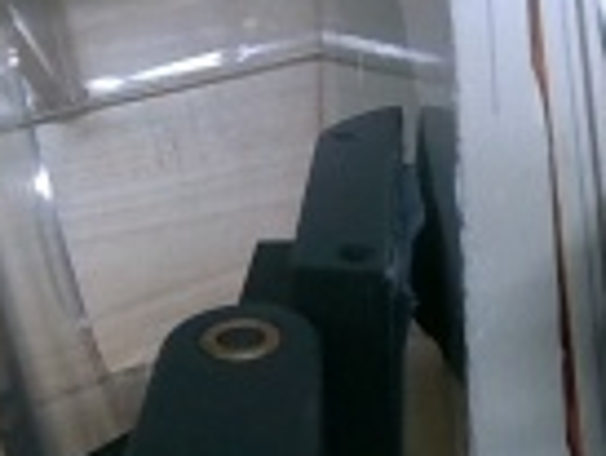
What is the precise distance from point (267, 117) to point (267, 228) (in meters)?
0.025

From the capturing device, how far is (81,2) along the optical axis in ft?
0.702

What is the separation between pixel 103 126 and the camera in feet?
0.696

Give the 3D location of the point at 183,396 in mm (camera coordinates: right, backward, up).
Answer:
(-8, -68, -11)

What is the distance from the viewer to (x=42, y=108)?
211mm

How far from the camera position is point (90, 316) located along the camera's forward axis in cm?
20.9

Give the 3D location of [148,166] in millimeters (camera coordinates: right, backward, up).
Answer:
(-33, -212, 14)

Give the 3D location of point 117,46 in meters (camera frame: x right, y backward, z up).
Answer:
(-0.040, -0.214, 0.040)

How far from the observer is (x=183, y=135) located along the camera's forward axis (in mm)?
213

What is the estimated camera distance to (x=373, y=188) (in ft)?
0.293

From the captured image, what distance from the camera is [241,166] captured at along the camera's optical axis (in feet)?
0.700

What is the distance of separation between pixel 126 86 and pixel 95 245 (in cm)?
3.5

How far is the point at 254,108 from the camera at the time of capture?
21.4 cm

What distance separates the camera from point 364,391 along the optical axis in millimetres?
79
